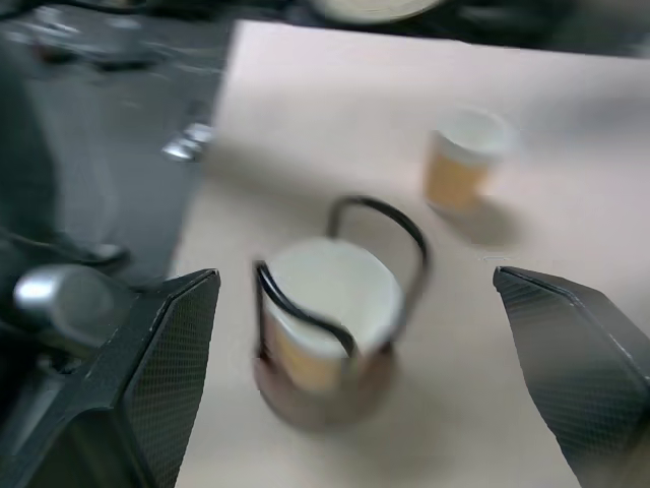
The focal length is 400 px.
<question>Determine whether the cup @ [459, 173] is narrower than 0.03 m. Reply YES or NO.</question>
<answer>NO</answer>
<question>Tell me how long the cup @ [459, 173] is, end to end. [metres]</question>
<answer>0.103 m</answer>
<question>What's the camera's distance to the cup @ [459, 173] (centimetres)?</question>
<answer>36.2 cm</answer>
